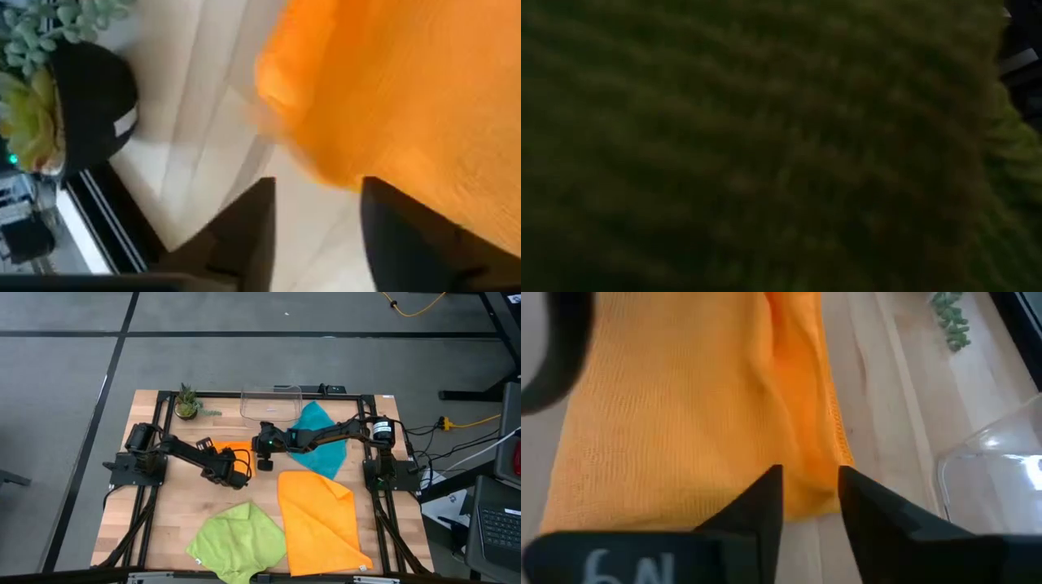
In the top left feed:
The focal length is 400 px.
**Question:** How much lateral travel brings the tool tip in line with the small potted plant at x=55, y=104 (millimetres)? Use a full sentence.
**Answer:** Measured left/right from the fingertips, the small potted plant at x=55, y=104 sits 146 mm to the left.

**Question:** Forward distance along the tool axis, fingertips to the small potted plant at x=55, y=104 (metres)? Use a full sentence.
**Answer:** Only counting the approach direction, the small potted plant at x=55, y=104 is forward of the fingertip plane by 0.134 m.

